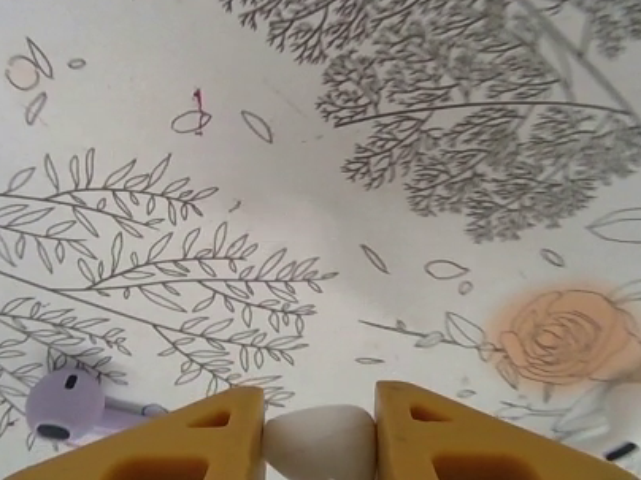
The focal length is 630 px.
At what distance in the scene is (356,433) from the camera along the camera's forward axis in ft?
0.296

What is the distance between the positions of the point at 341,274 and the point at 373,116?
0.035 m

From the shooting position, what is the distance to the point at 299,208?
123 millimetres

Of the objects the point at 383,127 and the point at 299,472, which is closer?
the point at 299,472

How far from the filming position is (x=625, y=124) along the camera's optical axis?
116 millimetres

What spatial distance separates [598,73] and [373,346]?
0.072 meters

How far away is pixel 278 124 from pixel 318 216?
0.021 meters

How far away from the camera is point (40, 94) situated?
110 millimetres

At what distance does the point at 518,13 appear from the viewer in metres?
0.106

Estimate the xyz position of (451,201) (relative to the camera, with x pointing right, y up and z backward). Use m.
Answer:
(0.026, 0.008, -0.123)

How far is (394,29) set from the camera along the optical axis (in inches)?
4.18

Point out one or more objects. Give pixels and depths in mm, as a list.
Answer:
- white earbud (326, 447): 90 mm
- lilac earbud (72, 406): 132 mm

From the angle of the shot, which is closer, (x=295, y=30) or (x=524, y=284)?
(x=295, y=30)

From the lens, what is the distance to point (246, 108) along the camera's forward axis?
0.369ft

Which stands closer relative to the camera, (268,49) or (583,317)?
(268,49)

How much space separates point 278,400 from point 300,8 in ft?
0.289

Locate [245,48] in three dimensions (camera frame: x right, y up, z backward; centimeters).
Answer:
(-1.3, 3.4, -10.7)

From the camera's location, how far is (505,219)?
0.126m
